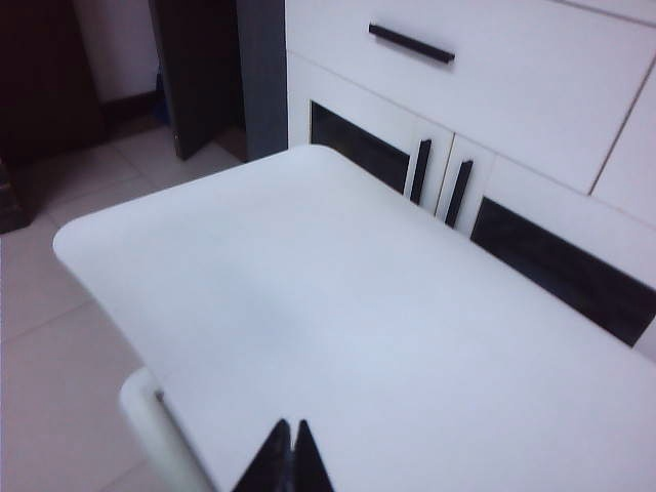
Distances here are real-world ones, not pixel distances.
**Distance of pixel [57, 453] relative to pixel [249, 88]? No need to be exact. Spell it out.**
One hundred twenty-four centimetres

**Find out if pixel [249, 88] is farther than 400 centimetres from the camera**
No

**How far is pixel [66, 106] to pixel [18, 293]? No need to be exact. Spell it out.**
Ninety-nine centimetres

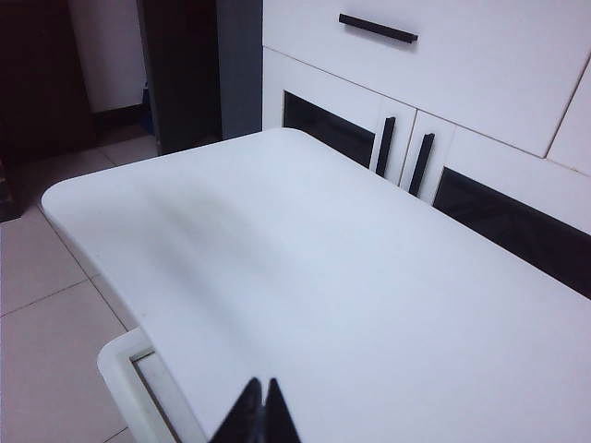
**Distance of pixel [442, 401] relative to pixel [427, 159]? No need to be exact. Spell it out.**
Forty centimetres

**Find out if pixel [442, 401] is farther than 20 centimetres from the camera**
Yes

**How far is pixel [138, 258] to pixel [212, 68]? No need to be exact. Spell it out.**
One hundred ninety-five centimetres

